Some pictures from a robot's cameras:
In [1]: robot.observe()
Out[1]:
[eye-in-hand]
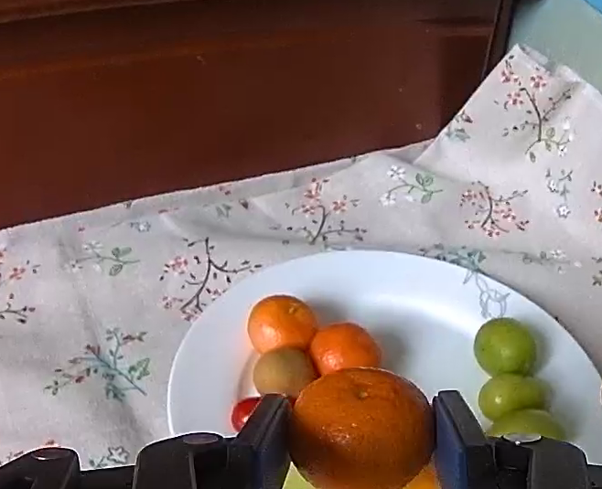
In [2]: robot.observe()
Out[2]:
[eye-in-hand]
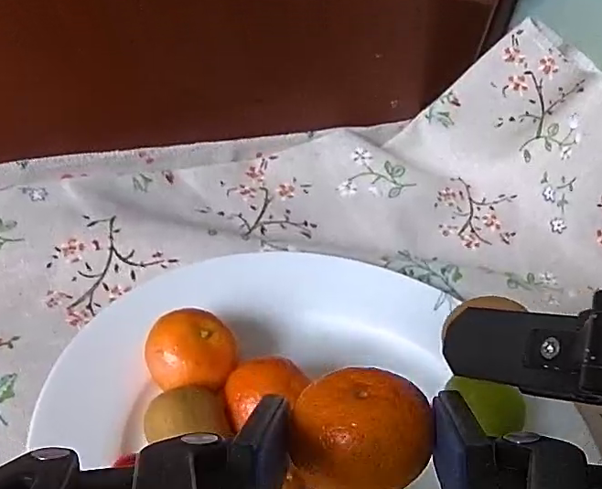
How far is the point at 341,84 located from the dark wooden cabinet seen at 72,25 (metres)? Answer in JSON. {"result_m": 0.151}
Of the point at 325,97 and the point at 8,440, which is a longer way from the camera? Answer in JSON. {"result": "point at 325,97"}
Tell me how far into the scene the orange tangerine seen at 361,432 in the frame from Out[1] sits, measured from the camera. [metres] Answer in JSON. {"result_m": 0.137}
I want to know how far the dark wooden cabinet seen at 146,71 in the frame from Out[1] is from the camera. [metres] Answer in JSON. {"result_m": 0.357}
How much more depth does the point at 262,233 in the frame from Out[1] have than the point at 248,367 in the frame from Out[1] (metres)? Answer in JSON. {"result_m": 0.087}
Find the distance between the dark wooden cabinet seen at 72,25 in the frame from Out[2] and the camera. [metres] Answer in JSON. {"result_m": 0.273}
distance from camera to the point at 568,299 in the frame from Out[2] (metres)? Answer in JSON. {"result_m": 0.325}
